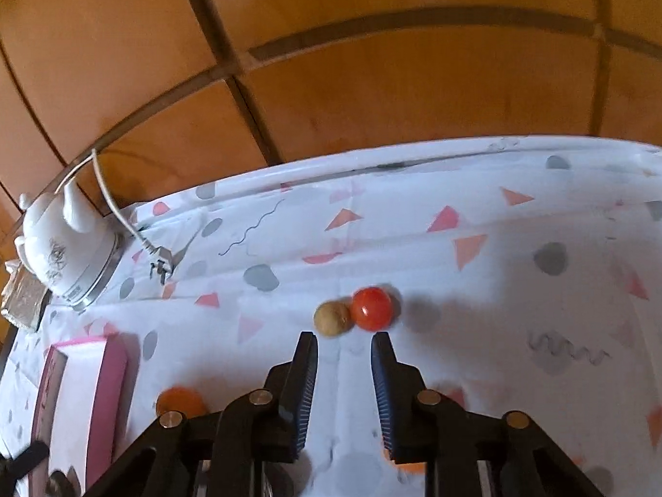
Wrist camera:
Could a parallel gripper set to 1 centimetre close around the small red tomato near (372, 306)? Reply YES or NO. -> NO
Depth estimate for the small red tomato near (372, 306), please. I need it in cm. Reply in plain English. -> Somewhere near 19.4 centimetres.
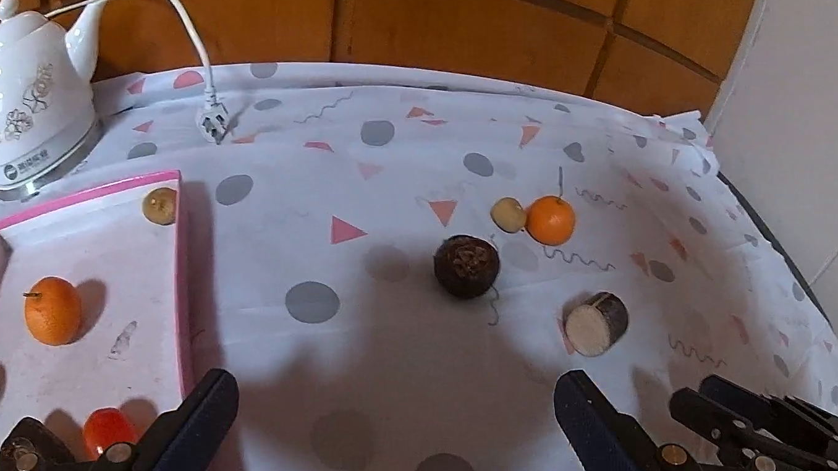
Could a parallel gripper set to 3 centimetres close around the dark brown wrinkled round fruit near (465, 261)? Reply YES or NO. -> NO
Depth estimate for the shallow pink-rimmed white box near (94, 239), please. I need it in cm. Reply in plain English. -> Somewhere near 21.1 centimetres.
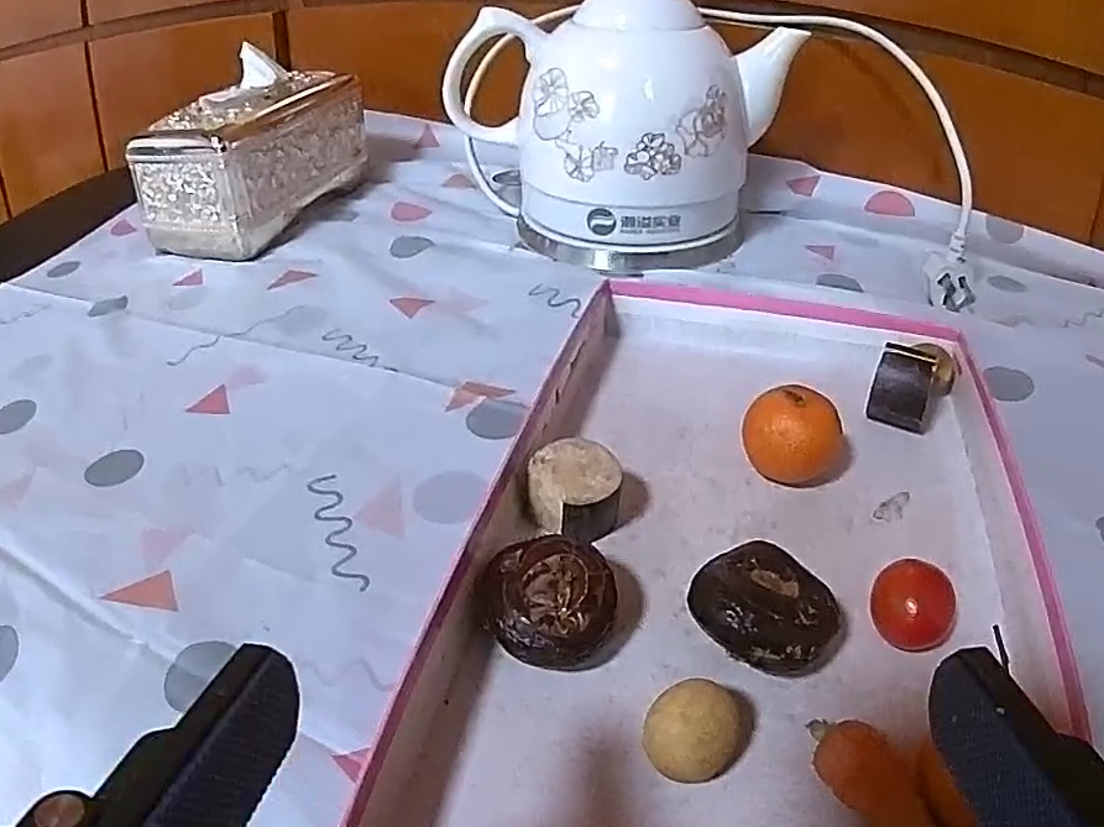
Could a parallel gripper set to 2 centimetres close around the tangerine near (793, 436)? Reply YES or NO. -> NO
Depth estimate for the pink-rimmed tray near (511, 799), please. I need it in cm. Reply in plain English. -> Somewhere near 18.9 centimetres.
